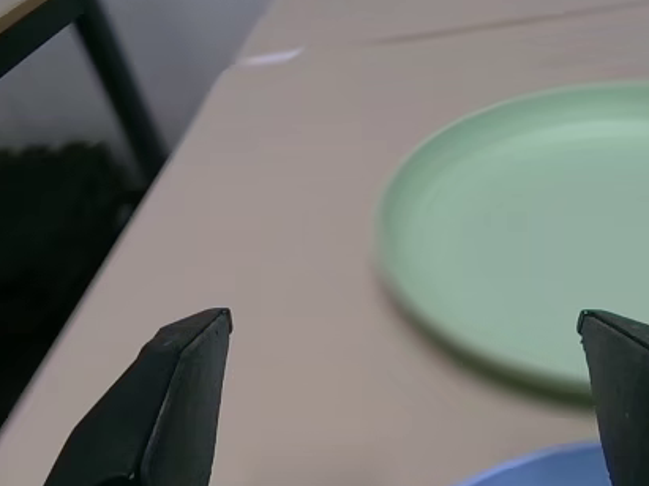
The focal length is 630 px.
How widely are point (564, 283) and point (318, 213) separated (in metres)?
0.144

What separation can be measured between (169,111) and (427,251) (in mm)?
1516

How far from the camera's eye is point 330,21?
0.633 m

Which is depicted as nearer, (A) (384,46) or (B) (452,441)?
(B) (452,441)

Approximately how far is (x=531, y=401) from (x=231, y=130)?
1.073ft

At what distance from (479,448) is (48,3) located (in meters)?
1.177

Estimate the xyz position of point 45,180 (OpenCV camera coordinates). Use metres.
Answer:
(-0.603, -0.132, 1.395)

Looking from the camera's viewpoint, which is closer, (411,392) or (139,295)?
(411,392)

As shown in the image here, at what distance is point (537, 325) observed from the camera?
225mm

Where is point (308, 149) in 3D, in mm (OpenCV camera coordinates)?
(-10, -60, 411)

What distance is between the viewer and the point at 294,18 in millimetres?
674

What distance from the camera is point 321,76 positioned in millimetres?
514

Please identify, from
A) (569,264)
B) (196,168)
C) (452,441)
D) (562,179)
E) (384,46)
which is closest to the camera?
(452,441)

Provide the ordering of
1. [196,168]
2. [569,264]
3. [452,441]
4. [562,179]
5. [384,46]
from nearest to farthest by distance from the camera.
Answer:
[452,441] < [569,264] < [562,179] < [196,168] < [384,46]

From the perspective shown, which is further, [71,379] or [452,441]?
[71,379]

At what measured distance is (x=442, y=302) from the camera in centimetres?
24.4

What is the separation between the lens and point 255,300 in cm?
29.4

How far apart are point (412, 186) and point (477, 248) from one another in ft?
0.163

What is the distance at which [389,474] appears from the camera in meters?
0.198

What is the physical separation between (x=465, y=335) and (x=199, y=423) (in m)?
0.141

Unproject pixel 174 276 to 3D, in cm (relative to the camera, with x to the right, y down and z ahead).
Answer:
(-7.8, 1.8, 32.8)

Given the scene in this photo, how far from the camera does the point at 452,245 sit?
27.7 cm

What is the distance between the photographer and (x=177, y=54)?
158.0 centimetres
